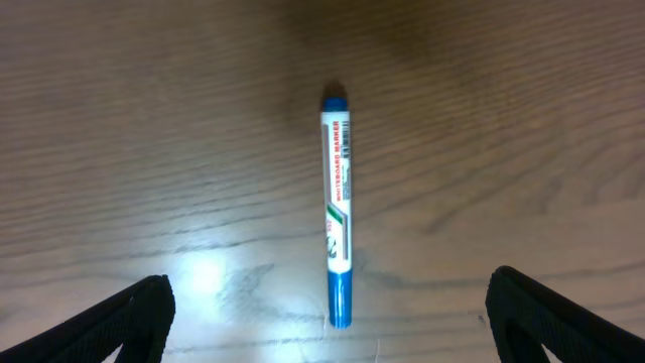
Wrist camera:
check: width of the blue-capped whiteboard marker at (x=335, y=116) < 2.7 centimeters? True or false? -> true
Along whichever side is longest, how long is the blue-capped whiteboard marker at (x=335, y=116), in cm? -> About 15.1 centimeters.
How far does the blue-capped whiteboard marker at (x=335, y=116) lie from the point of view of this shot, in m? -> That's 0.178 meters.
